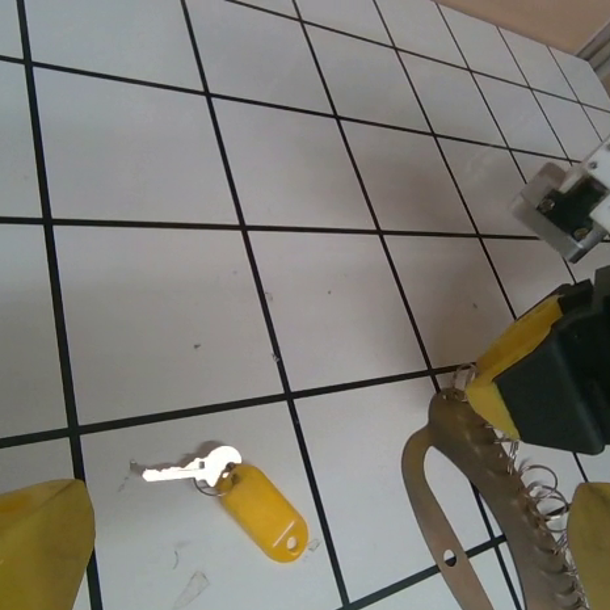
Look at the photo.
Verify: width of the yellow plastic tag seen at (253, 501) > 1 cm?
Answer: Yep.
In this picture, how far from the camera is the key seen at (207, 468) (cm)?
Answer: Close to 22.6 cm.
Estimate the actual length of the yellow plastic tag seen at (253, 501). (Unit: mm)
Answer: It measures roughly 48 mm.
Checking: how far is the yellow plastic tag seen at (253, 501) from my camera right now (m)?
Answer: The yellow plastic tag seen at (253, 501) sits about 0.224 m away.
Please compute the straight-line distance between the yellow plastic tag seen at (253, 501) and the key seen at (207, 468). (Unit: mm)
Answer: My estimate is 25 mm.
